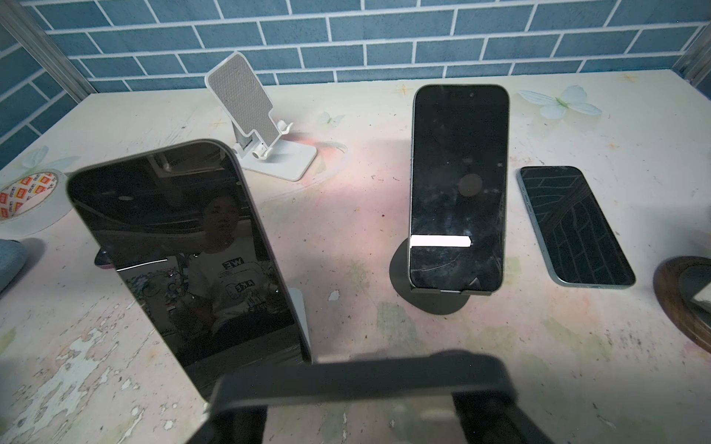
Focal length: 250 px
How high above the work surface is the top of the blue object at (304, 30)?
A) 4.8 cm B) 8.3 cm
B)
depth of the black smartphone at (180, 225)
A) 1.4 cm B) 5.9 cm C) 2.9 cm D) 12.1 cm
D)
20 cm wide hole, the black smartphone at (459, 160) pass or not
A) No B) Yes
B)
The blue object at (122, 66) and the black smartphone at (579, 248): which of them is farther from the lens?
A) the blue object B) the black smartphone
A)
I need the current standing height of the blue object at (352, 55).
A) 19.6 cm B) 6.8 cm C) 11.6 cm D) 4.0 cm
D)
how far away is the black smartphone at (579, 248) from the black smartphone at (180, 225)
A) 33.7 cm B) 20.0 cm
A)
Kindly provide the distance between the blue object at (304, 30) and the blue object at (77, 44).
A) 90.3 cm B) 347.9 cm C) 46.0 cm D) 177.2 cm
C)
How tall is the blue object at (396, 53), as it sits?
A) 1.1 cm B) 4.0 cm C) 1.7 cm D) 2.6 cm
B)
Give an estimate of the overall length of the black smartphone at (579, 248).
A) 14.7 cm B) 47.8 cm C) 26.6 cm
A)
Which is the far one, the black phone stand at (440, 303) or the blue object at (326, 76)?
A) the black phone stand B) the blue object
B)
